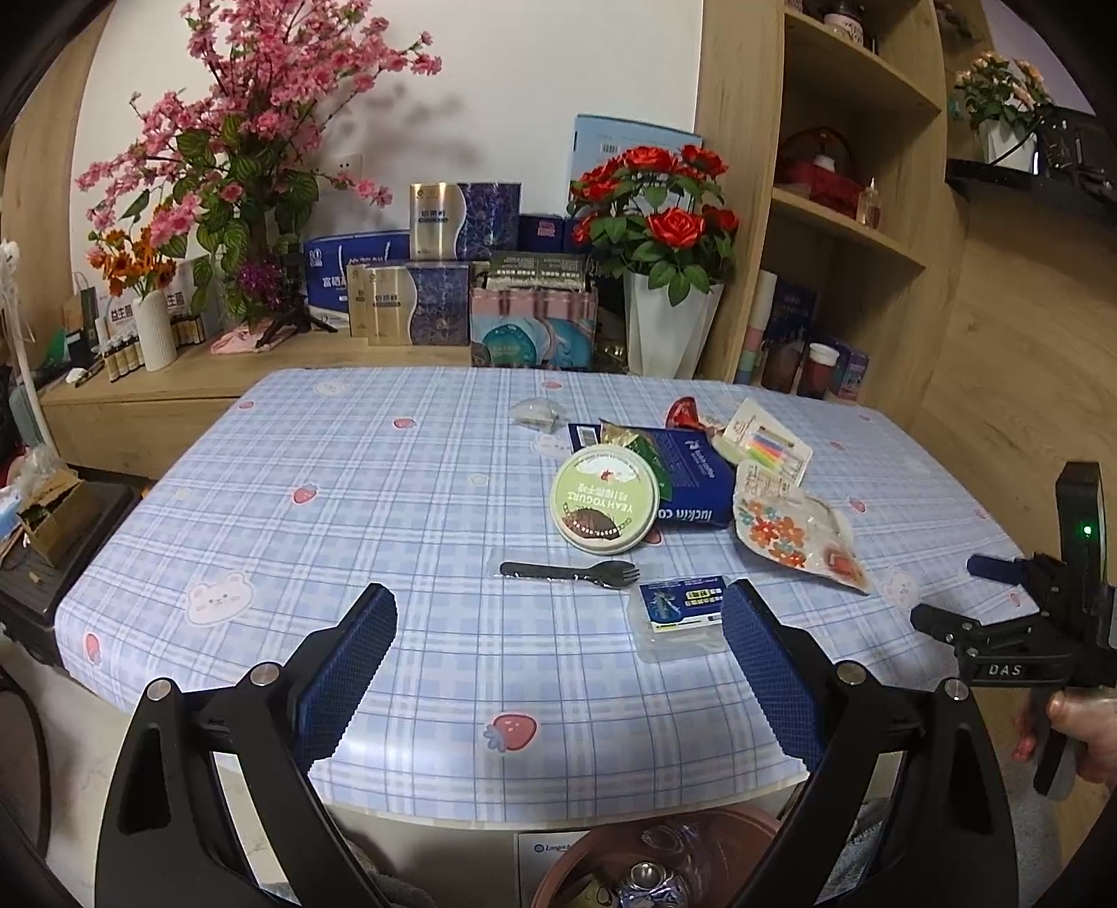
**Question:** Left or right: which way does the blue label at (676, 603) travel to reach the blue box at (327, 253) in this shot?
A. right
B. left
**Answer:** B. left

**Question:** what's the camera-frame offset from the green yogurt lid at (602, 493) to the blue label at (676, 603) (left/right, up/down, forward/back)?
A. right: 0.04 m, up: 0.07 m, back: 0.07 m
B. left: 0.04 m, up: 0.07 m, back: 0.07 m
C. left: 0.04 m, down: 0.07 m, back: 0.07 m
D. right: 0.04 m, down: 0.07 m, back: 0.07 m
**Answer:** D. right: 0.04 m, down: 0.07 m, back: 0.07 m

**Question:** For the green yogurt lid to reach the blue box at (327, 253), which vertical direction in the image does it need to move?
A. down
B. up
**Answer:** B. up

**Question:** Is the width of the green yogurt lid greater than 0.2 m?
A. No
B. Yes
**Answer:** A. No

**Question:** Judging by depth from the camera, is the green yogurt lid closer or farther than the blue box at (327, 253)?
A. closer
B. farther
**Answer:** A. closer

